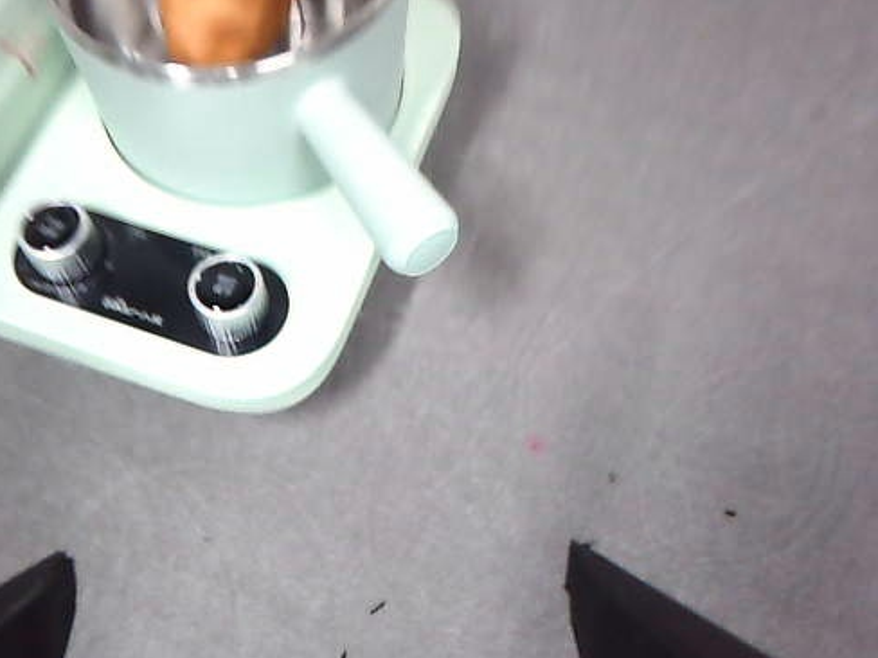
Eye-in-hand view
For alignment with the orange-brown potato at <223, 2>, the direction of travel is left.
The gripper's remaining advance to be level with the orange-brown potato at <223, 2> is 0.264 m.
